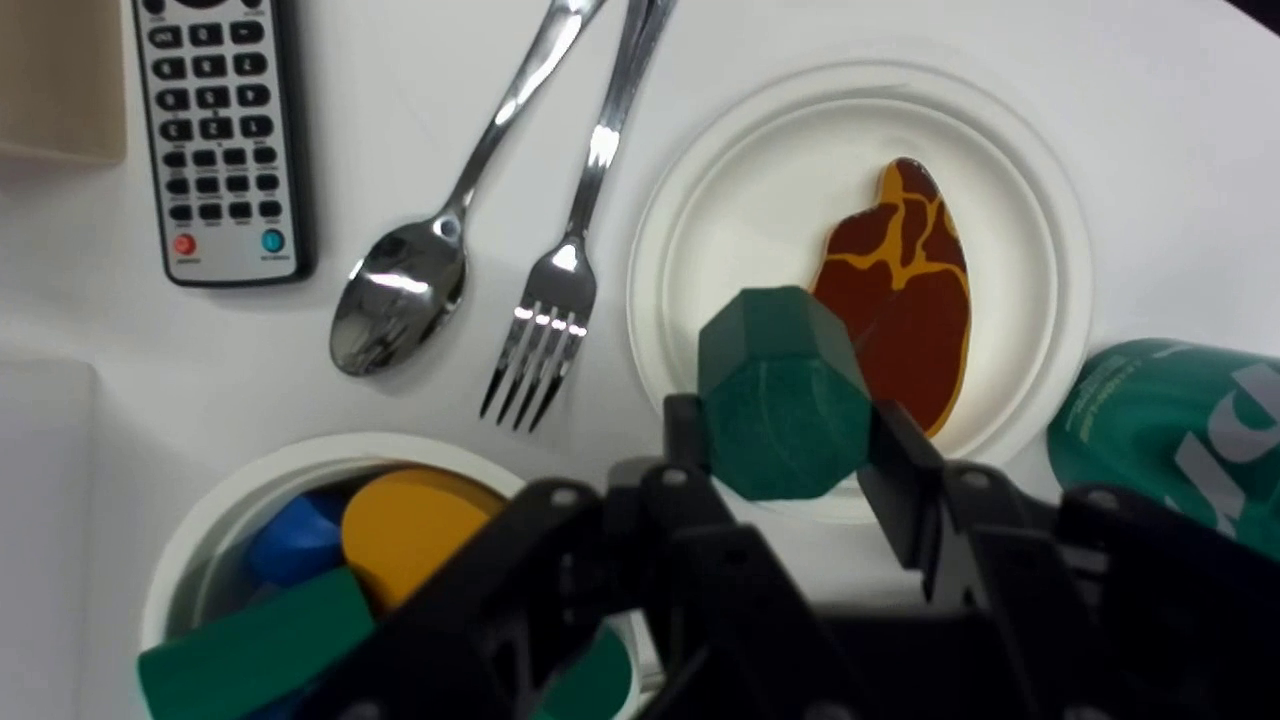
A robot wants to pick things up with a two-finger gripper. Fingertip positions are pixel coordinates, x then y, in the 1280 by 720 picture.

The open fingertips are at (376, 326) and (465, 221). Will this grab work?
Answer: No

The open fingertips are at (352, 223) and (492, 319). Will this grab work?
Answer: Yes

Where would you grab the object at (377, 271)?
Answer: [[359, 235], [474, 326]]

